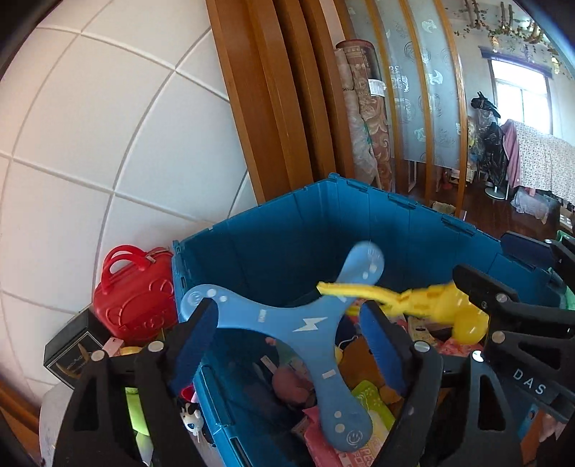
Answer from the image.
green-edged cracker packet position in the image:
not in frame
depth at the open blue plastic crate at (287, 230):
513 mm
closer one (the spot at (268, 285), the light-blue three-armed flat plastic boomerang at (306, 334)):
the light-blue three-armed flat plastic boomerang at (306, 334)
